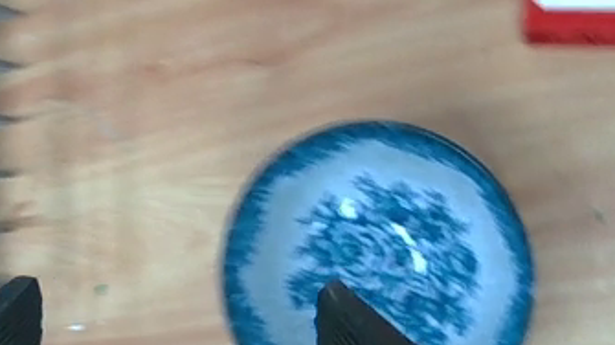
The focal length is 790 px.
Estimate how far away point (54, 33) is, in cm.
42.4
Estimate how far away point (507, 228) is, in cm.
28.1
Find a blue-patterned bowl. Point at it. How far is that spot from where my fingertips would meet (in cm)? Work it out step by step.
Where the fingertips would meet: pixel (175, 294), depth ~ 14.9 cm
Blue-patterned bowl: pixel (373, 208), depth ~ 33.7 cm
Forward = object depth - fingertip depth = 33.7 - 14.9 = 18.8 cm
Right of the fingertips ~ 7.7 cm
Down from the fingertips ~ -1.2 cm
Straight-line distance = sqrt(forward**2 + right**2 + down**2) = sqrt(18.8**2 + 7.7**2 + (-1.2)**2) = 20.4 cm
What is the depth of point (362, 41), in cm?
35.6
